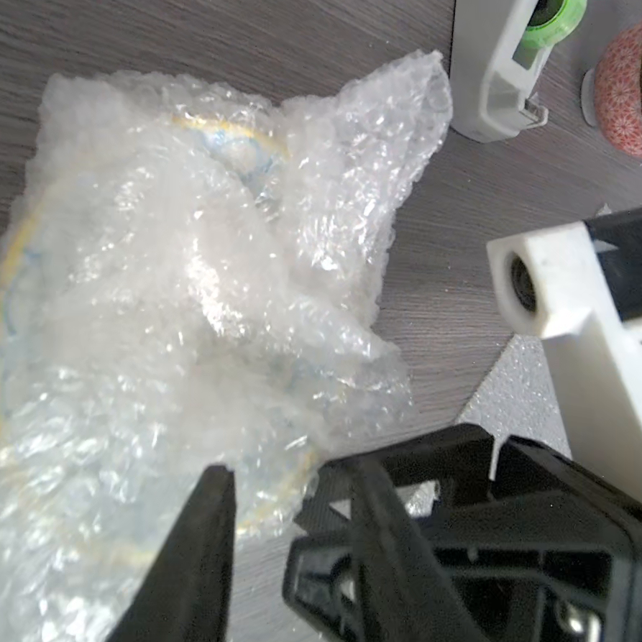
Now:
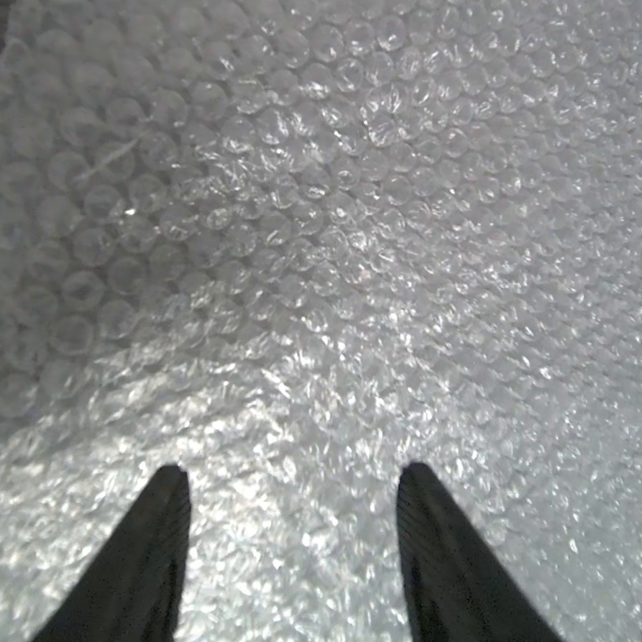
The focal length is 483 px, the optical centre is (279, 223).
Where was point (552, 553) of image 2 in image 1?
hidden
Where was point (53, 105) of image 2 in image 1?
[30, 185]
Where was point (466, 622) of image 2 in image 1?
on the gripper
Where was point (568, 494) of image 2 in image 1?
hidden
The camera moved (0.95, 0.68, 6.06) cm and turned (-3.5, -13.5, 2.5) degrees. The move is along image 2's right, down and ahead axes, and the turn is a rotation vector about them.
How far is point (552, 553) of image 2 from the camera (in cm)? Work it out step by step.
In image 1: hidden, so can't triangulate
Depth ≈ 19.1 cm
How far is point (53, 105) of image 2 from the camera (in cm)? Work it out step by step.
In image 1: (30, 185)
Lens distortion: small, but non-square pixels can throw off triangulation
Depth ≈ 11.4 cm
